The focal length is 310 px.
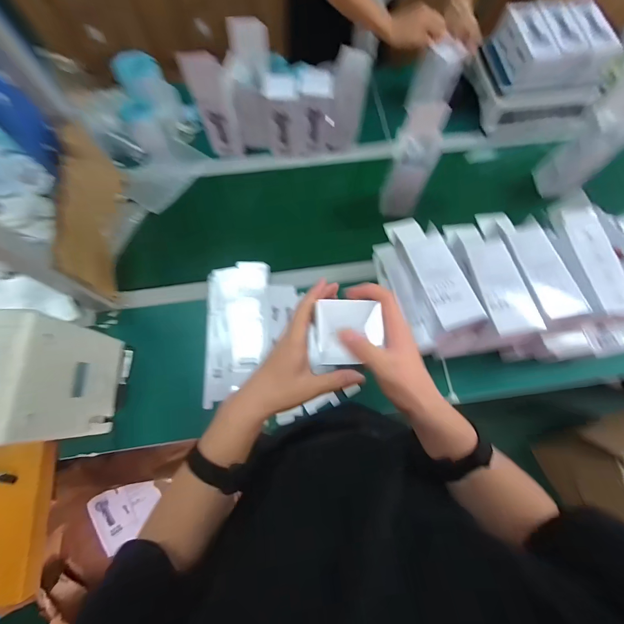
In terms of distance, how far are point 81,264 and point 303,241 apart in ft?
1.683

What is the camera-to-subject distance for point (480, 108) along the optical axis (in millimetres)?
847

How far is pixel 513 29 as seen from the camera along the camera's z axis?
0.744m

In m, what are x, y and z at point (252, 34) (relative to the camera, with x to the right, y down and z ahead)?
(-0.124, -0.578, 0.646)

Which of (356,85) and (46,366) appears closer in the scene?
(46,366)

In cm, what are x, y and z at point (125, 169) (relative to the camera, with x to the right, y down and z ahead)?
(-48.7, -37.3, 80.9)

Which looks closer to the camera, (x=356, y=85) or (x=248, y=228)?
(x=356, y=85)

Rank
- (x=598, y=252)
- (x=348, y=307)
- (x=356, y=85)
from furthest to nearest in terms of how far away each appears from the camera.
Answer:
(x=356, y=85), (x=598, y=252), (x=348, y=307)

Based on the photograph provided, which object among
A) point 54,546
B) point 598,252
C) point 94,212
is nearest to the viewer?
point 598,252

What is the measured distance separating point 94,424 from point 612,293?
911 millimetres

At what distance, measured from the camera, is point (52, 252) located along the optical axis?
543 millimetres

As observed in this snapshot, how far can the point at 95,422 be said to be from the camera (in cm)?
58.4

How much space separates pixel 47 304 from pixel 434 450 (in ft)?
2.380

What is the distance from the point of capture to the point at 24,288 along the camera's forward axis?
0.596 metres

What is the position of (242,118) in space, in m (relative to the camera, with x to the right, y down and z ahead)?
(-0.167, -0.468, 0.748)

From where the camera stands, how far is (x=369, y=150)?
854mm

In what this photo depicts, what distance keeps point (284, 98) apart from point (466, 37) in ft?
1.500

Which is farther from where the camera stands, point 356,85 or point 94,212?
point 356,85

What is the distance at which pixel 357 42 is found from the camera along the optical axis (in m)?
0.869

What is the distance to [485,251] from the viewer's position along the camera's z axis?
1.717 ft

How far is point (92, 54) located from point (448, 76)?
126.0cm

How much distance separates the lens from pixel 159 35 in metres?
1.138

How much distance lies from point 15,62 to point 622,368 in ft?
6.934
